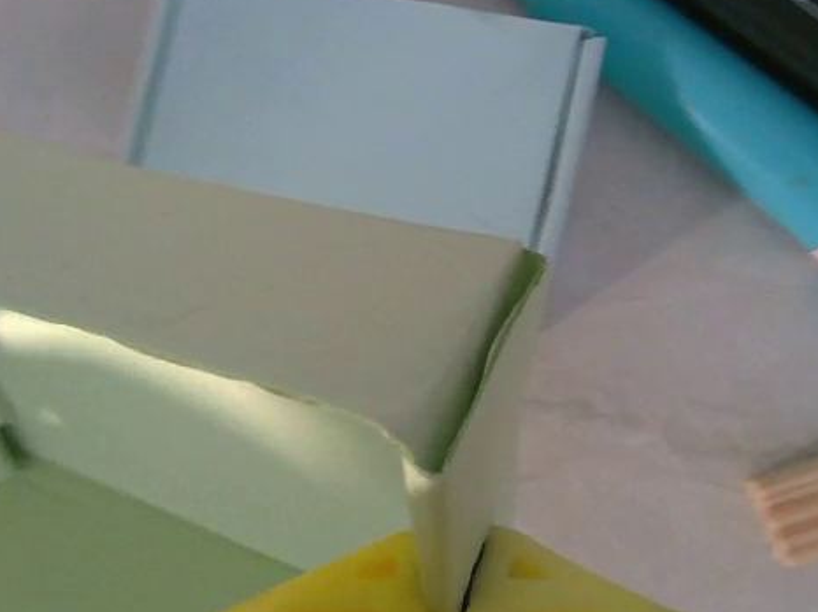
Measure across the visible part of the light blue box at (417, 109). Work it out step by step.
Physical size: about 15.5 cm
Edge pixels: (148, 50), (580, 145)
Apparent size = sqrt((580 - 148)^2 + (145 - 50)^2) = 442 px
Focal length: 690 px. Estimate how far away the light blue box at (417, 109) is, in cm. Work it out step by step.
Distance from the camera = focal length * physical size / apparent size = 690 * 15.5 / 442 = 24.2 cm
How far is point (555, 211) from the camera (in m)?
0.22
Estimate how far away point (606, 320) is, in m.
0.26
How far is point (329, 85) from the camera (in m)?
0.23
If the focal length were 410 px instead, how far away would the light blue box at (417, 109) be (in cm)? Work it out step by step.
Distance from the camera = focal length * physical size / apparent size = 410 * 15.5 / 442 = 14.4 cm
